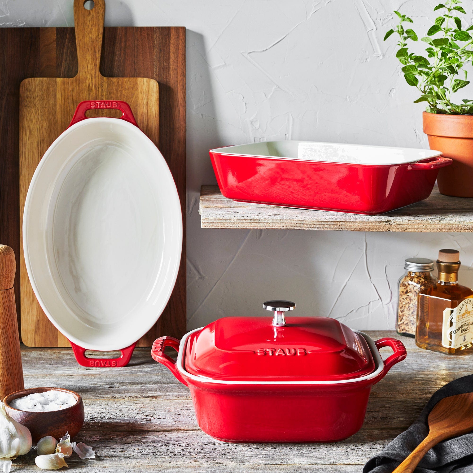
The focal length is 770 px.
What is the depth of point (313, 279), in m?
1.015
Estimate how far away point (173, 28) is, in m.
0.936
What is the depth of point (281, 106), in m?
0.969
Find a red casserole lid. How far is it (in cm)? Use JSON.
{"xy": [278, 349], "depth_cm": 77.9}
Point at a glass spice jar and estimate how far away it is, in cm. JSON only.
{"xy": [411, 292], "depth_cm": 99.3}
